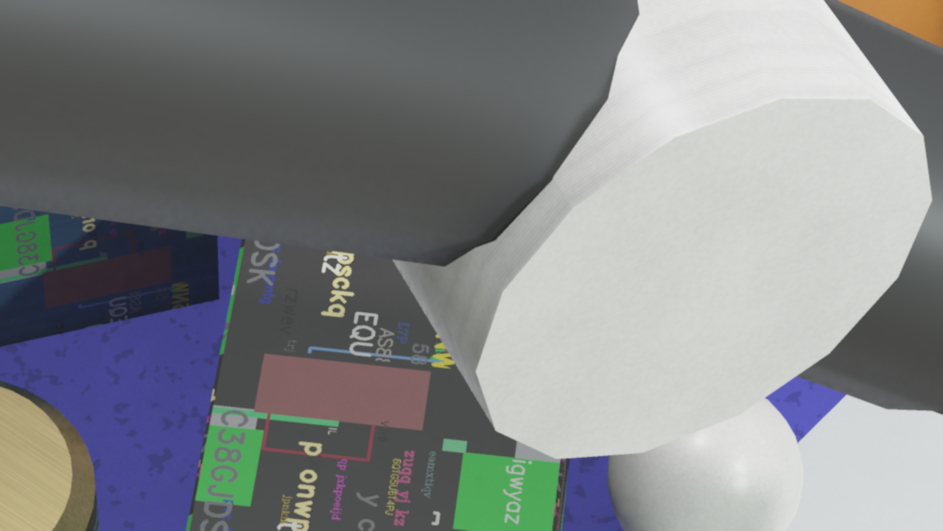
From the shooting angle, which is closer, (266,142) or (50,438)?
(266,142)

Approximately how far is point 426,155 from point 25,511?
27.1 centimetres

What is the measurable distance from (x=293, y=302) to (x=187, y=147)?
390 millimetres

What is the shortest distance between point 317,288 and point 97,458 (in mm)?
92

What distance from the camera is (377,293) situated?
2.576 feet

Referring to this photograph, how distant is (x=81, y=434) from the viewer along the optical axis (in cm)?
85.5

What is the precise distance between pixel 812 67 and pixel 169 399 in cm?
42.7

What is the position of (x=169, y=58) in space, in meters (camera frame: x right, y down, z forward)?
(-0.031, -0.021, 0.382)

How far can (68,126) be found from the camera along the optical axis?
14.87 inches

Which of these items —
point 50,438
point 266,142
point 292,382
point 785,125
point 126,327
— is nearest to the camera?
point 266,142

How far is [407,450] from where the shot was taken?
2.493 feet

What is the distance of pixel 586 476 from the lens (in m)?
0.852

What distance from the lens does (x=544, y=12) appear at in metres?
0.435

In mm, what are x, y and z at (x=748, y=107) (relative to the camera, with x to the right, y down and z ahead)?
(33, -19, 444)

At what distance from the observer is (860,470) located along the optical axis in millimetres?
856

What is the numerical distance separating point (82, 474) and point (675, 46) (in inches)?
10.32

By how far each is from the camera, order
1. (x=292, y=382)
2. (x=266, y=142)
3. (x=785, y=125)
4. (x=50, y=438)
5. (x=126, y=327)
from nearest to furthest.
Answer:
(x=266, y=142), (x=785, y=125), (x=50, y=438), (x=292, y=382), (x=126, y=327)

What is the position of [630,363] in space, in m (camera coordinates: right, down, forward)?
(0.020, 0.012, 0.472)

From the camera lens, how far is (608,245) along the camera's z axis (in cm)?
45.1

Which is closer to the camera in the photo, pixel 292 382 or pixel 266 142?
pixel 266 142

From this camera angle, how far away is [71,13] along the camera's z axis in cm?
36.8

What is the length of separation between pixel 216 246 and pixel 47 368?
0.048 meters
